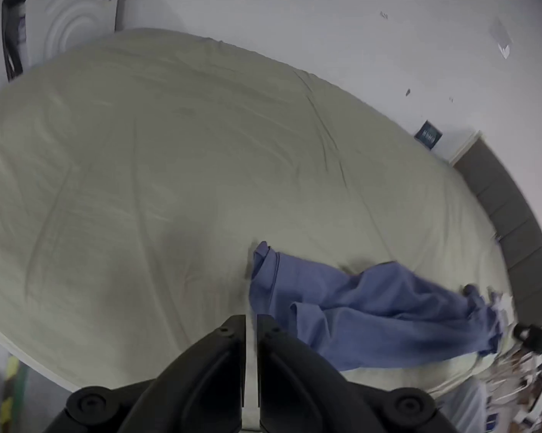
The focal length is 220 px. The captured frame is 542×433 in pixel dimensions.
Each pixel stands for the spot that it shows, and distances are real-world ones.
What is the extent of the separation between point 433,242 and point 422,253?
4.57 inches

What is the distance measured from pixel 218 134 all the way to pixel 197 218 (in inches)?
6.25

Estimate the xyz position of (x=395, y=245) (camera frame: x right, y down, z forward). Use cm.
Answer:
(24.0, 5.3, 37.6)

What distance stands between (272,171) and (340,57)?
99.0 cm

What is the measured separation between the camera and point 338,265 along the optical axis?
0.283 m

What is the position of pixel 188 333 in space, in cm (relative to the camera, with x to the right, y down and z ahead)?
(-7.0, 10.2, 16.3)

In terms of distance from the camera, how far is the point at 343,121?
2.057 ft

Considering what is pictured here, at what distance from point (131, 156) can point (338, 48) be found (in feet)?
3.639

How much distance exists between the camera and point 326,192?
35.6 cm

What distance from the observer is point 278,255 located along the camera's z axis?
0.239 meters

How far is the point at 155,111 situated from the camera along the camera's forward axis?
0.288 metres

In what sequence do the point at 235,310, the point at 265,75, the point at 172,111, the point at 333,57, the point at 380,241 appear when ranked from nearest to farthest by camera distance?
the point at 235,310 < the point at 172,111 < the point at 380,241 < the point at 265,75 < the point at 333,57

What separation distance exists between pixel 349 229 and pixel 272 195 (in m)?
0.138

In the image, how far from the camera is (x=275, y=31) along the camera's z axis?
81.2 centimetres

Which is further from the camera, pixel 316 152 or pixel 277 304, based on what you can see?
pixel 316 152

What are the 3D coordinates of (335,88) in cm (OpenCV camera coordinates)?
(33.6, -65.0, 96.4)

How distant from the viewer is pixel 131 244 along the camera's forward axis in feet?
0.587

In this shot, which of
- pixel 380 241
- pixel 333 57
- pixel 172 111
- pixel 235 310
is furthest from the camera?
pixel 333 57

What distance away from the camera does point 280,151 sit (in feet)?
1.185

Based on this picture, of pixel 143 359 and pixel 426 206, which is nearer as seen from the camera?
pixel 143 359

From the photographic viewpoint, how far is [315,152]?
0.413m

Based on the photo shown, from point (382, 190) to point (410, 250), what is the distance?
15.3 centimetres

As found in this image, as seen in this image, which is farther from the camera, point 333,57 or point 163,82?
point 333,57
